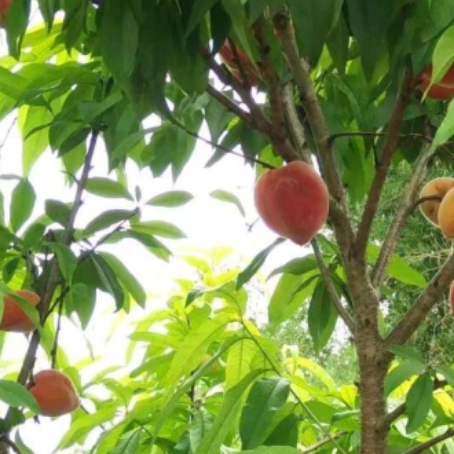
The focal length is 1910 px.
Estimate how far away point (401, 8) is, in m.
1.59
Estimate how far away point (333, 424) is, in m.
1.96
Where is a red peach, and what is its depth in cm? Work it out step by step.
Location: (292, 201)
Edges: (275, 169), (311, 240)
Size in pixels = sqrt((311 - 275)**2 + (240 - 169)**2) = 80 px
Physical size ~ 7.4 cm
Distance = focal length * physical size / size in pixels = 1910 * 7.4 / 80 = 176.7 cm
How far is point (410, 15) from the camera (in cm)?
158.0
